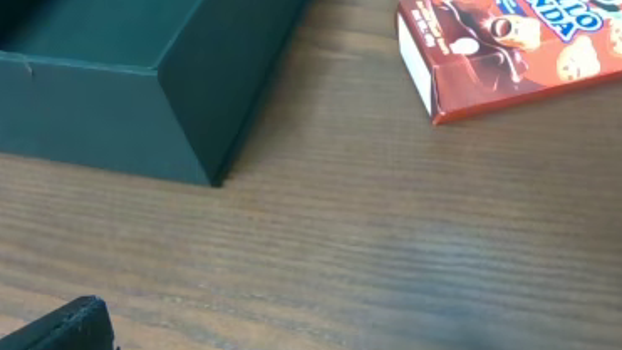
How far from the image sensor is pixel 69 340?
0.289 feet

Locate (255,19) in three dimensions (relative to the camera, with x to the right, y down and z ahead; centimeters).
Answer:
(-2.9, -8.3, 28.9)

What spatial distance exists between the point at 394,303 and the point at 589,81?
5.95 inches

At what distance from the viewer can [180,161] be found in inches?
10.32

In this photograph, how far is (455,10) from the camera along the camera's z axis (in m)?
0.268

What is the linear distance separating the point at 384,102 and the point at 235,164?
0.086 meters

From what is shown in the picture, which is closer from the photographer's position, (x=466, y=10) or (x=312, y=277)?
(x=312, y=277)

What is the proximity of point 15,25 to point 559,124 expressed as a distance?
1.154 ft

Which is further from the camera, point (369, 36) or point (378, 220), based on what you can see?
point (369, 36)

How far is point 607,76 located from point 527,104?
0.043 metres

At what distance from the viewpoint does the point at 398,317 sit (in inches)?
8.78

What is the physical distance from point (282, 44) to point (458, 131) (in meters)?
0.123

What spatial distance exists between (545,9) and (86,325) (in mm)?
251

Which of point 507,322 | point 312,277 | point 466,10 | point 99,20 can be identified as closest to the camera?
point 507,322

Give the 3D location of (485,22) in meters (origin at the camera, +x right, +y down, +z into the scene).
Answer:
(0.087, -0.076, 0.259)

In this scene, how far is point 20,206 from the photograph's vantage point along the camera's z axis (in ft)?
0.950

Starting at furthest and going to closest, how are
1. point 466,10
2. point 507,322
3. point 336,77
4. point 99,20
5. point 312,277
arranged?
point 99,20, point 336,77, point 466,10, point 312,277, point 507,322

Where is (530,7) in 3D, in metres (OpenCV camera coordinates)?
(0.112, -0.085, 0.261)

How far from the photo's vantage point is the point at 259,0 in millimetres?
290

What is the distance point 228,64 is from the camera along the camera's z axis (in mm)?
271

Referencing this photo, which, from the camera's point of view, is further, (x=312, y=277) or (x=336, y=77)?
(x=336, y=77)

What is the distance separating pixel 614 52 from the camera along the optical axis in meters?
0.250

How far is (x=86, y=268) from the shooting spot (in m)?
0.262
